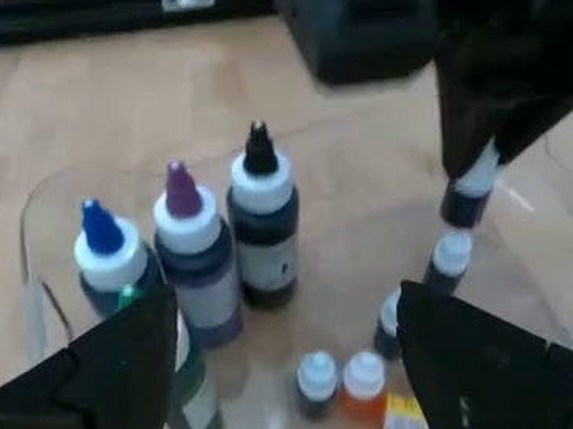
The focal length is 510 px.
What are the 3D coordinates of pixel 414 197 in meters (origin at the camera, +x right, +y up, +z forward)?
(0.082, 0.011, 0.343)

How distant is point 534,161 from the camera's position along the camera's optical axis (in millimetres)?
364

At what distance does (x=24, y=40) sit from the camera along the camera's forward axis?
1.525ft

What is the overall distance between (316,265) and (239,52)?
0.235m

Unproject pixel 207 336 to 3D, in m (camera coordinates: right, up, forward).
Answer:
(-0.041, -0.063, 0.261)

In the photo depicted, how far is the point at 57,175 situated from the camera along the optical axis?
35.9 centimetres

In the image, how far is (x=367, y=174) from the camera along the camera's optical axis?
0.357m

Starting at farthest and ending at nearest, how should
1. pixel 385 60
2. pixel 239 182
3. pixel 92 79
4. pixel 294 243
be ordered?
pixel 92 79 → pixel 294 243 → pixel 239 182 → pixel 385 60

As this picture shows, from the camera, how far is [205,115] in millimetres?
399

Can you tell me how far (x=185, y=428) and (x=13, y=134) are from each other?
0.950ft

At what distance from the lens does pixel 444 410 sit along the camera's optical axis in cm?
8.9

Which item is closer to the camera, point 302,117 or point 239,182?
point 239,182

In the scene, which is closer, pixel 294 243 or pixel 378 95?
pixel 294 243

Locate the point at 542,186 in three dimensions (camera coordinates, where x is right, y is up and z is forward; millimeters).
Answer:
(166, 18, 350)

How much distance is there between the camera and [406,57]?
5.64 inches

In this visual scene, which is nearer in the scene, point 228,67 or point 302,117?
point 302,117

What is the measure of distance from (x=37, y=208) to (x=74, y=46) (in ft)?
0.666

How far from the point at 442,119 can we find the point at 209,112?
0.743 feet

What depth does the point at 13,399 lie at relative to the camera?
0.058 m

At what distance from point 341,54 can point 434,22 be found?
0.028m

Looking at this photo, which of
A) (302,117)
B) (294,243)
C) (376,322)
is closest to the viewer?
(294,243)

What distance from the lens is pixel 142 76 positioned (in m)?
0.434

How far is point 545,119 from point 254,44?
0.311 meters
